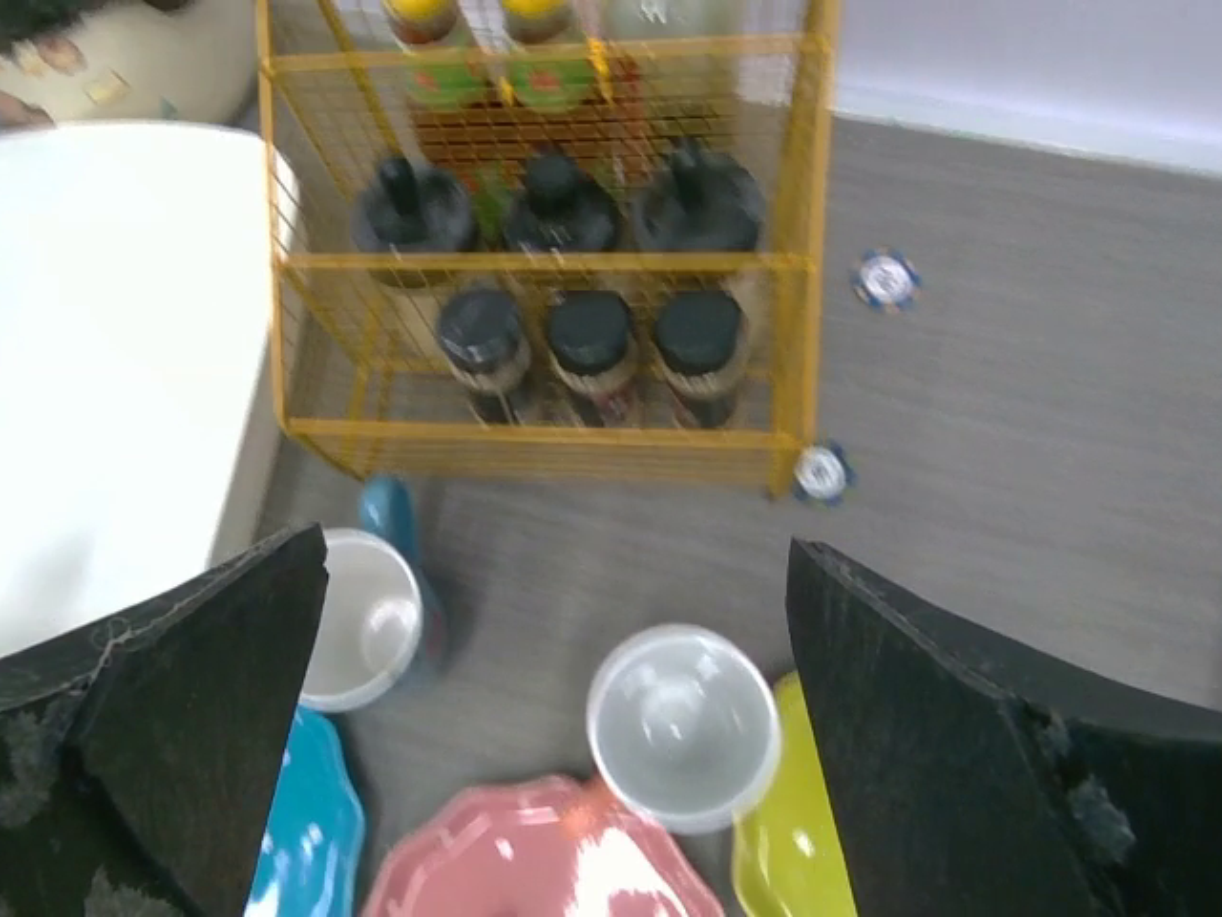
1. If a push sent the dark bottle seen at 701,325 sliding toward the poker chip seen at 886,281, which direction would it head from the camera's viewpoint, right or left?
right
2. If the photo were rotated 180 degrees, would the dark bottle seen at 701,325 be to the right or left of the poker chip seen at 886,281?
right
